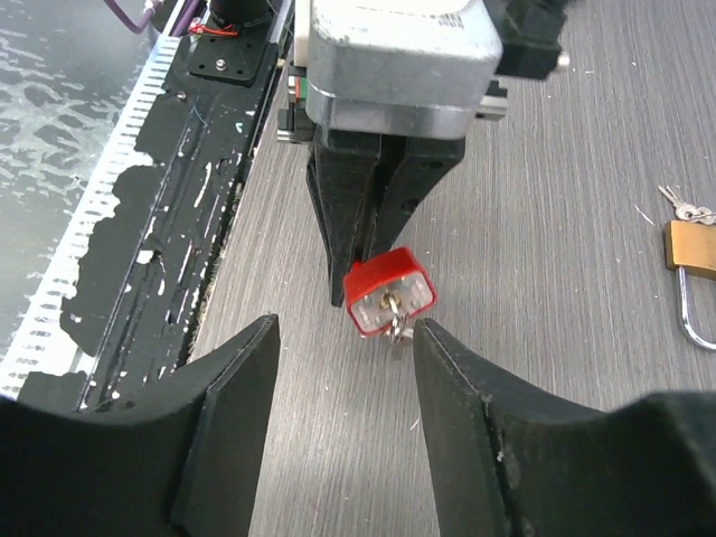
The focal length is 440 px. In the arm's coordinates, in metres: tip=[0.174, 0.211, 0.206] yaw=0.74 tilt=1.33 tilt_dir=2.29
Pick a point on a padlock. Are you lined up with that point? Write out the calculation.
Padlock: at (388, 285)
Spot straight below the gripper: (323, 412)
Offset right in the picture ≈ 0.017 m
Offset up in the picture ≈ 0.020 m
Picture right, in the arm's axes = (cos(yaw), sin(yaw)) = (cos(0.74), sin(0.74)) = (0.738, 0.674)
Picture up, in the arm's axes = (-sin(yaw), cos(yaw)) = (-0.674, 0.738)
Move = offset right × picture right + offset up × picture up = 0.017 × (0.738, 0.674) + 0.020 × (-0.674, 0.738) = (-0.001, 0.026) m
New position = tip + move = (0.174, 0.211) + (-0.001, 0.026) = (0.173, 0.237) m
Length of the move = √((-0.001)² + 0.026²) = 0.026 m
Lined up (within 0.02 m)? 0.026 ≥ 0.02, so no
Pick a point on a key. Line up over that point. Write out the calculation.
Key: at (685, 212)
Spot straight below the gripper: (323, 412)
Offset right in the picture ≈ 0.335 m
Offset up in the picture ≈ 0.183 m
Picture right, in the arm's axes = (cos(yaw), sin(yaw)) = (cos(0.74), sin(0.74)) = (0.738, 0.674)
Picture up, in the arm's axes = (-sin(yaw), cos(yaw)) = (-0.674, 0.738)
Move = offset right × picture right + offset up × picture up = 0.335 × (0.738, 0.674) + 0.183 × (-0.674, 0.738) = (0.124, 0.361) m
New position = tip + move = (0.174, 0.211) + (0.124, 0.361) = (0.298, 0.572) m
Length of the move = √(0.124² + 0.361²) = 0.382 m
Lined up before the move (within 0.02 m)? 0.382 ≥ 0.02, so no
